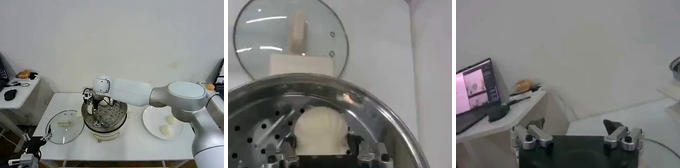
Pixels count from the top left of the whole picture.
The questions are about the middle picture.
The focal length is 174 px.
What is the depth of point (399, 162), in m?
0.22
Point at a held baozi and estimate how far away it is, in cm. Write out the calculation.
Pixel: (321, 129)
Edges: (294, 130), (348, 130)
Size in pixels = 348 - 294 = 54 px
Real size: about 6.1 cm
Depth = focal length * real size / size in pixels = 174 * 6.1 / 54 = 19.7 cm
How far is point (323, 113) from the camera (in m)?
0.20
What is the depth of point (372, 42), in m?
0.49
